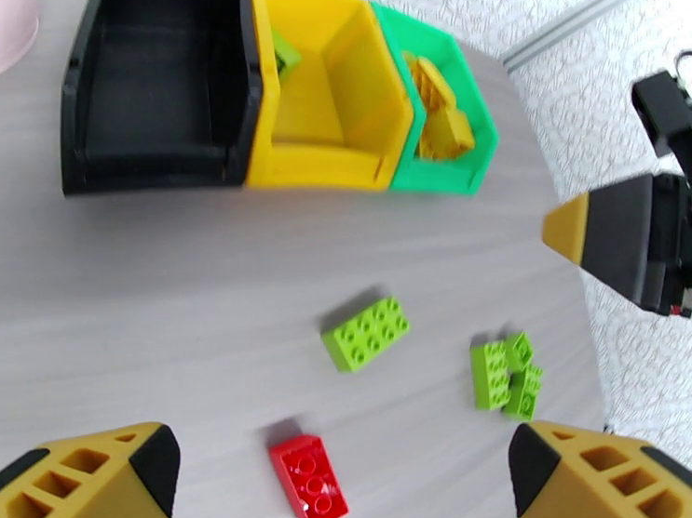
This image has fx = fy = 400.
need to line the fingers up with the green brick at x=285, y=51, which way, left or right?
left

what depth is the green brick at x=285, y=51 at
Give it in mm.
roughly 284 millimeters

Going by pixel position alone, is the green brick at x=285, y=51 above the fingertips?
yes

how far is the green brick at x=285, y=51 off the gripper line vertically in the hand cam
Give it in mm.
up: 112 millimeters

